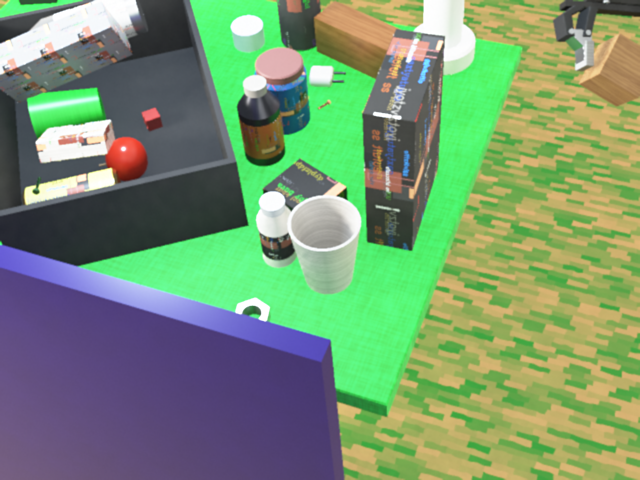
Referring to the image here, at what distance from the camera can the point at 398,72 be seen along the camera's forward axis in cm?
103.7

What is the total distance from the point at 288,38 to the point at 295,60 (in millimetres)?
179

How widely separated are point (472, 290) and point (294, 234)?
3.147ft

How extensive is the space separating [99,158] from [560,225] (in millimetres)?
1155

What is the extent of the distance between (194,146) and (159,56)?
0.219 m

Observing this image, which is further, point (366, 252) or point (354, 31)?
point (354, 31)

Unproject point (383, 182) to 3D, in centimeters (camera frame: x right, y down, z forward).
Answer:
(7.5, -6.8, 107.3)

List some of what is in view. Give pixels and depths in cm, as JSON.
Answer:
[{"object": "jar", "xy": [287, 86], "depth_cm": 123.5}, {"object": "box", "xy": [402, 137], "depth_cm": 100.8}]

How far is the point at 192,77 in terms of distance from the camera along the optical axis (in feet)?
4.581

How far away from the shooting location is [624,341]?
1859 mm

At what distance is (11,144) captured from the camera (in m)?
1.276

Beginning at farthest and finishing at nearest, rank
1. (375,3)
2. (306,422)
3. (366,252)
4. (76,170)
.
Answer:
(375,3) → (76,170) → (366,252) → (306,422)

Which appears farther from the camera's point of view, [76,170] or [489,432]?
[489,432]

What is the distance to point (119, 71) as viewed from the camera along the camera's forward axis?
55.77 inches

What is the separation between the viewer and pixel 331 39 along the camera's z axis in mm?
1379

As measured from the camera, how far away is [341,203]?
1.087m

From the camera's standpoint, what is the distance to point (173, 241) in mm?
1186

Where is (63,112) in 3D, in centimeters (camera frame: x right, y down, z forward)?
(-35.8, -17.8, 127.2)
